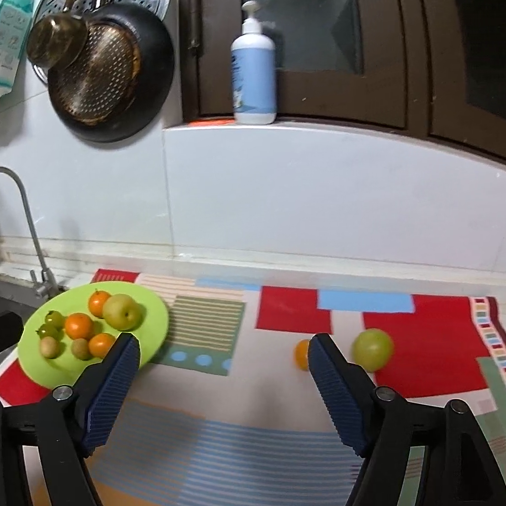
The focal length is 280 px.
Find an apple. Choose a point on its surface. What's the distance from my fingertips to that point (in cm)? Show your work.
Where the fingertips would meet: at (226, 336), depth ≈ 12.9 cm
Apple: at (122, 312), depth ≈ 33.6 cm
Ahead = object depth − fingertip depth = 33.6 − 12.9 = 20.7 cm
Right of the fingertips ≈ -13.0 cm
Down from the fingertips ≈ 3.1 cm
Total distance = √(ahead² + right² + down²) = √(20.7² + (-13.0)² + 3.1²) = 24.6 cm
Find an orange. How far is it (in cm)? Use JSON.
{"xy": [78, 324], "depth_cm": 31.6}
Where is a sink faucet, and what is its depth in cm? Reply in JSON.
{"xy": [48, 287], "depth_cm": 42.9}
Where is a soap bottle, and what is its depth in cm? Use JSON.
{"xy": [254, 50], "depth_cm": 29.3}
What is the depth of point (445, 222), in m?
0.33
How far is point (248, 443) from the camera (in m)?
0.22
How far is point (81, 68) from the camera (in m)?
0.29
